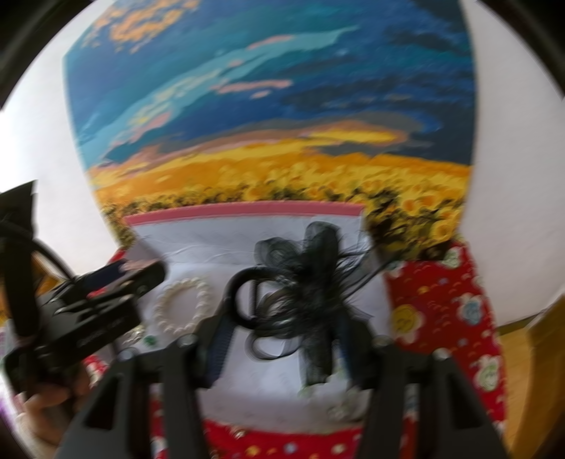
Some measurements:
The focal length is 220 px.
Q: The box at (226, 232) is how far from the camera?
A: 22.1 cm
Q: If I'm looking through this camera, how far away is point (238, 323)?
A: 10.5 cm
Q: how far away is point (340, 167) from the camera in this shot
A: 17.5 cm
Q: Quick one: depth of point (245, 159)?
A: 18.6 cm
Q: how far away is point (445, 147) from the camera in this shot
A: 13.8 cm
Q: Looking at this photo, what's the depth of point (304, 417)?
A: 12.8 cm
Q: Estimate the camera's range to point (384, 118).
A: 13.9 cm
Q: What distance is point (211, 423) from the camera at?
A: 13.0 cm
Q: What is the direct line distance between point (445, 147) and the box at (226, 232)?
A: 23.2 cm
